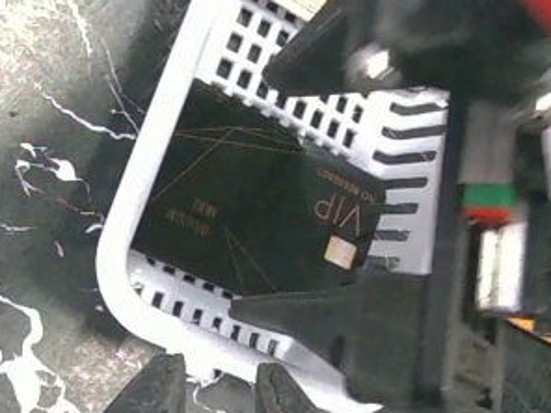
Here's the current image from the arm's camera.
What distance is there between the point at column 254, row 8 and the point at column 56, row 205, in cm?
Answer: ~9.2 cm
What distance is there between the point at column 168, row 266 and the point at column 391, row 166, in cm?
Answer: ~9.5 cm
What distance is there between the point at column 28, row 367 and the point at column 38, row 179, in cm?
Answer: ~5.6 cm
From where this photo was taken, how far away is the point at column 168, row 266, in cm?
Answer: ~25.3 cm
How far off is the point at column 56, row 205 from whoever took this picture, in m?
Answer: ~0.241 m
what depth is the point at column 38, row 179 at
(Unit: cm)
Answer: ~23.9 cm
